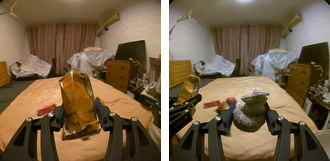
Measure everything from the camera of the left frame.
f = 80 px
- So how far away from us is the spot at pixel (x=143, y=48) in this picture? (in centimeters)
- 98.2cm.
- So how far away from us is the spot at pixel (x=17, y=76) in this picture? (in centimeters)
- 129.1cm.
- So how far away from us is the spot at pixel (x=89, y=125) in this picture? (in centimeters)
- 8.0cm.
